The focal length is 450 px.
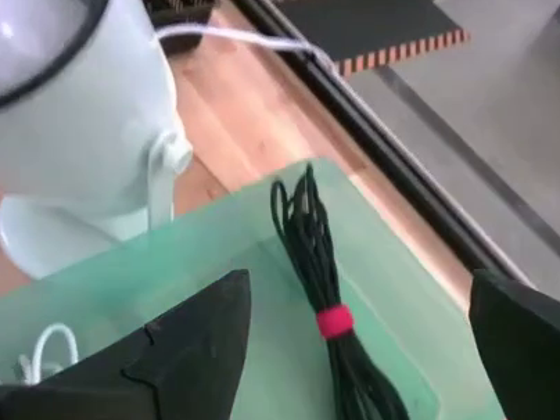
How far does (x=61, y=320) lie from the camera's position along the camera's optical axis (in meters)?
0.26

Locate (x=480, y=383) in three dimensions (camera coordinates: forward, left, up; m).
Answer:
(0.296, -0.138, -0.119)

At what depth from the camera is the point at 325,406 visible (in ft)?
0.89

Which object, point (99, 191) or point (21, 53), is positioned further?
point (99, 191)

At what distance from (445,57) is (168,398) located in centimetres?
215.5

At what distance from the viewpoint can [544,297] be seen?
85mm

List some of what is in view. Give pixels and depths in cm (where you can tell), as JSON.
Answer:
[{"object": "black cable", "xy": [330, 315]}, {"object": "green bin", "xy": [442, 315], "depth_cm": 32.1}]

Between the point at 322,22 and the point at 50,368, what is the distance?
179.8cm

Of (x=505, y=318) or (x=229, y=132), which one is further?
(x=229, y=132)

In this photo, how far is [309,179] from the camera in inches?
11.38

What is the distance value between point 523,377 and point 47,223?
28.9 cm

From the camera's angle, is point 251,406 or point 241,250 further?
point 241,250

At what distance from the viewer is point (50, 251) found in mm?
290

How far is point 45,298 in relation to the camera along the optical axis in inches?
9.26

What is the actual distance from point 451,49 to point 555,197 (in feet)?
2.74

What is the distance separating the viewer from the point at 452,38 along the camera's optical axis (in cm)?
199.2

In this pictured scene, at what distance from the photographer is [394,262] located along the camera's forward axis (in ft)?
1.11

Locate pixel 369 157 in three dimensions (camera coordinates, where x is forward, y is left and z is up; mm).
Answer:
(394, -79, 46)
